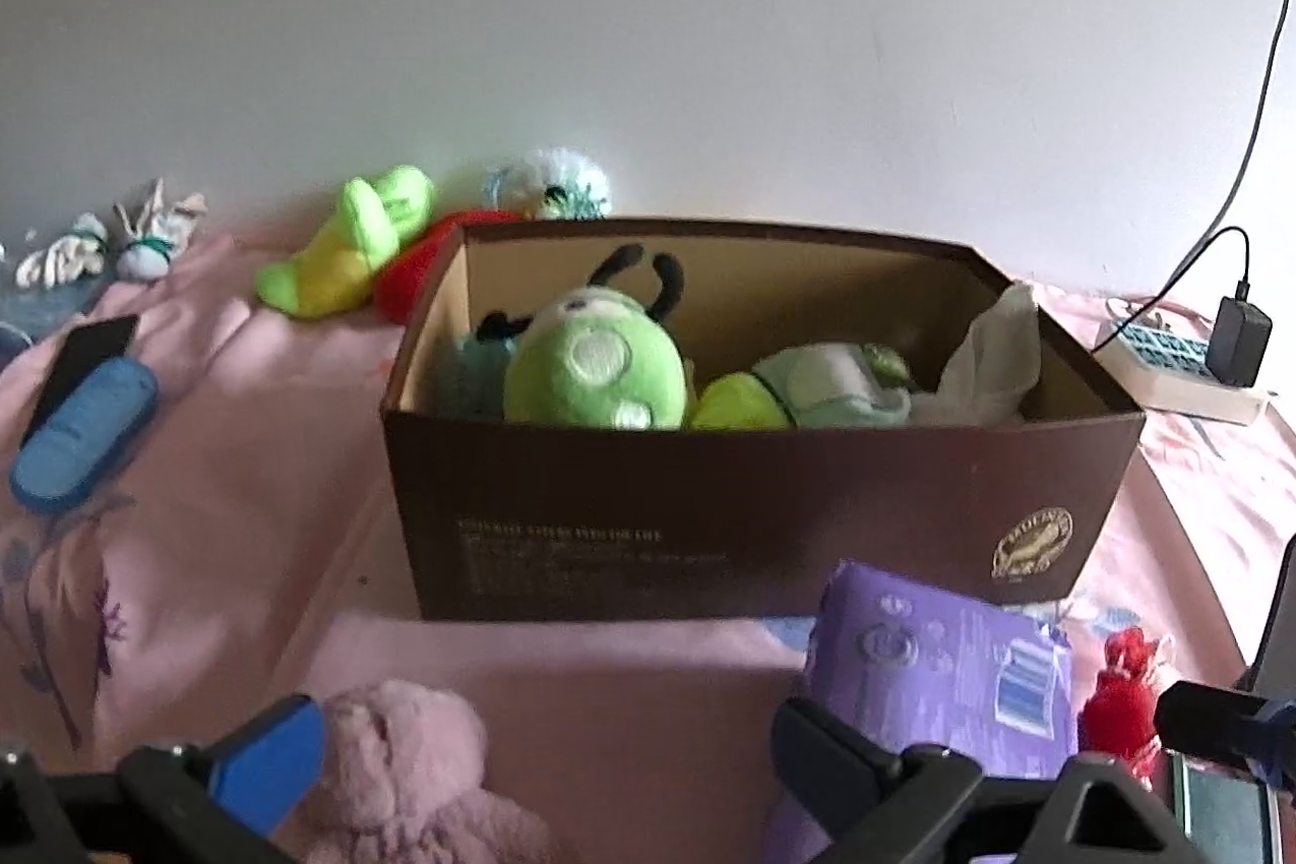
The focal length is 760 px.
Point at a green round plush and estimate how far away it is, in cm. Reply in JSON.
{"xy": [594, 361], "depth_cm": 28.4}
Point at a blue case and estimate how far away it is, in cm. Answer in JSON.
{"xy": [97, 421], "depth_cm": 43.4}
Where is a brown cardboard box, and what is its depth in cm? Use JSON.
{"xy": [520, 521], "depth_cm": 27.6}
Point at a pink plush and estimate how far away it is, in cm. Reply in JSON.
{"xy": [402, 820], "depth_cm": 20.7}
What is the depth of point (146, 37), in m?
0.564
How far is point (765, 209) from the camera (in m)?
0.637
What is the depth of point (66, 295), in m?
0.616
